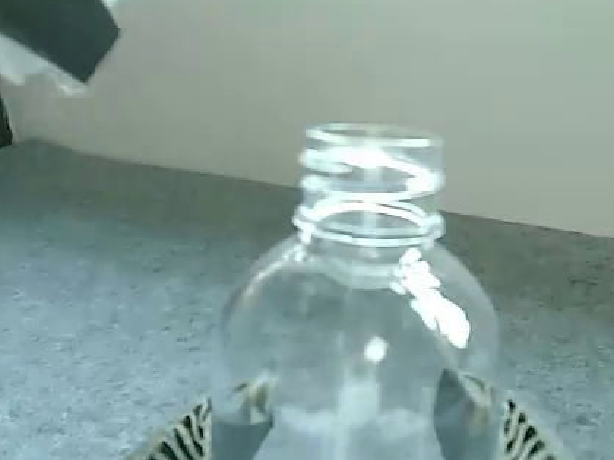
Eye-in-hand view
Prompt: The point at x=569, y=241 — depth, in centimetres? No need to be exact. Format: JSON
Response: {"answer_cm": 42}

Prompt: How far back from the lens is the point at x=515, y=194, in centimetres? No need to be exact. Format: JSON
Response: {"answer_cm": 45}

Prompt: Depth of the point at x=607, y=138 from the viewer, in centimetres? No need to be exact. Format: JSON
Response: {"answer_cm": 40}

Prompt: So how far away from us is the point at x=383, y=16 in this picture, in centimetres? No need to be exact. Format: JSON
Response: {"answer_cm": 46}

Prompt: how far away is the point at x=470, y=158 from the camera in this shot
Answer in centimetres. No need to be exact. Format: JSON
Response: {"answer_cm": 46}

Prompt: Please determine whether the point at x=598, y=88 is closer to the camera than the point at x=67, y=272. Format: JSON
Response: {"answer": true}

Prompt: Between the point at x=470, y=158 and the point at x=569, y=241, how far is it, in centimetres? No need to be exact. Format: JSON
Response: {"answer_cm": 9}

